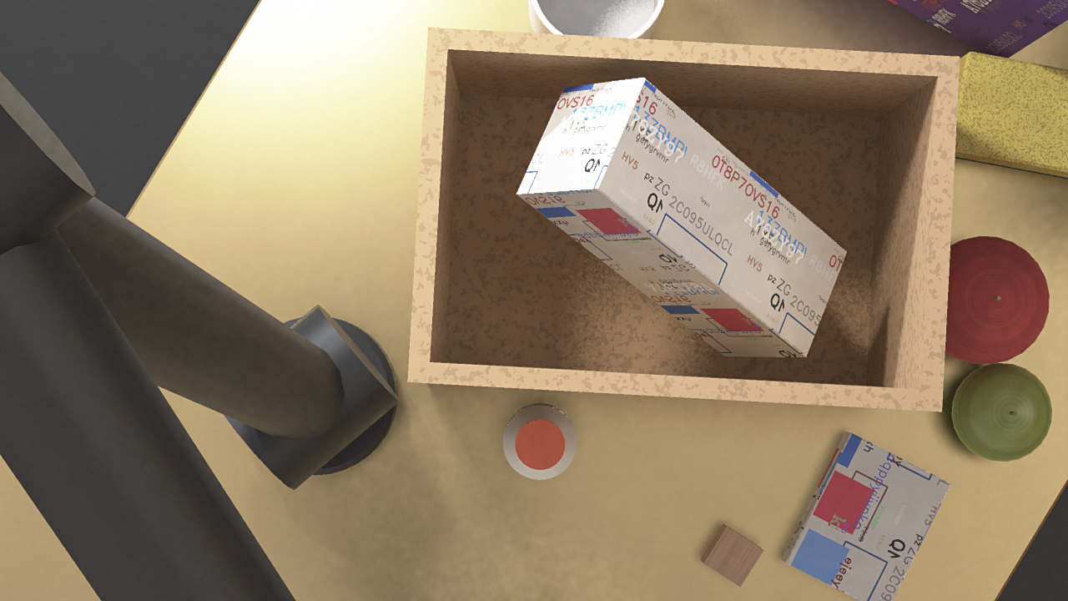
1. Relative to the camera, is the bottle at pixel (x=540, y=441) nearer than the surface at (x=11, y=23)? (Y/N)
Y
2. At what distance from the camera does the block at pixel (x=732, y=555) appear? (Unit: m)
1.48 metres
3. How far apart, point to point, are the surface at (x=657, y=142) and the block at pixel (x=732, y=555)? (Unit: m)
0.32 metres
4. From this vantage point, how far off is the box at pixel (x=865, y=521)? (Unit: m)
1.48 metres
